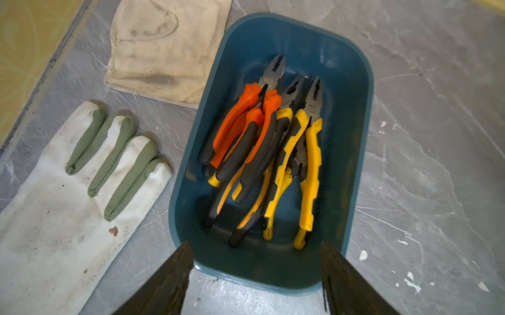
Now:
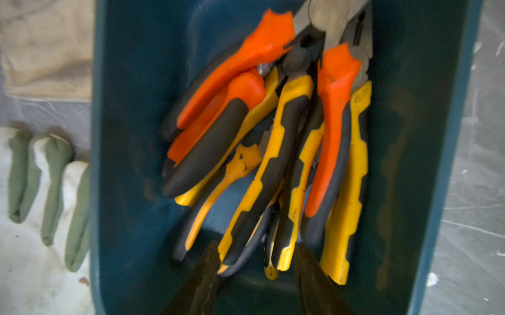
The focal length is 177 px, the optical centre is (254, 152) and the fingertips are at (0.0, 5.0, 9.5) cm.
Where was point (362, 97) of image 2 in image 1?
[317, 124]
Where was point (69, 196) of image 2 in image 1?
[127, 159]
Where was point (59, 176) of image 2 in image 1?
[124, 143]
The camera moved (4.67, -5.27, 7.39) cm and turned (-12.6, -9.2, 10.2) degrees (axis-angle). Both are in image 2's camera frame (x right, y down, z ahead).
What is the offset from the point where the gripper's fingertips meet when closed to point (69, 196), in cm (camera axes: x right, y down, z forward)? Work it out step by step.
Match in image 1: (127, 159)
Lens distortion: small
Corrected for the turn = (127, 159) rotated by (12.6, 9.2, -10.2) degrees = (165, 139)
Disparity in x = 165 − 69 = 96 px
Pixels from centre = 165 − 254 = -89 px
Depth = (focal length × move right − pixels from centre × move ahead) ÷ disparity = (177 × 4.67 − (-89) × 7.39) ÷ 96 = (826.59 − (-657.71)) ÷ 96 = 1484.3 ÷ 96 = 15.5 cm
Right of the camera ≈ -16.3 cm
Down from the camera ≈ 3.7 cm
Offset = (right, down, depth) − fingertips = (-16.3, 3.7, 15.5) − (0.0, 5.0, 9.5) = (-16.3, -1.3, 6.0) cm
Would closing now pinch that exact spot? no
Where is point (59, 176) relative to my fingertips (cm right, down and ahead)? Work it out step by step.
Match in image 1: (124, 143)
Lens distortion: small
Corrected for the turn = (124, 143) rotated by (12.6, 9.2, -10.2) degrees = (158, 125)
Disparity in x = 158 − 59 = 99 px
Pixels from centre = 158 − 254 = -96 px
Depth = (focal length × move right − pixels from centre × move ahead) ÷ disparity = (177 × 4.67 − (-96) × 7.39) ÷ 99 = (826.59 − (-709.44)) ÷ 99 = 1536.03 ÷ 99 = 15.5 cm
Right of the camera = (x − centre x) × depth ÷ focal length = (59 − 254) × 15.5 ÷ 177 = -17.1 cm
Down from the camera = (y − centre y) × depth ÷ focal length = (176 − 152) × 15.5 ÷ 177 = 2.1 cm
Offset = (right, down, depth) − fingertips = (-17.1, 2.1, 15.5) − (0.0, 5.0, 9.5) = (-17.1, -2.9, 6.0) cm
Would closing now pinch that exact spot? no
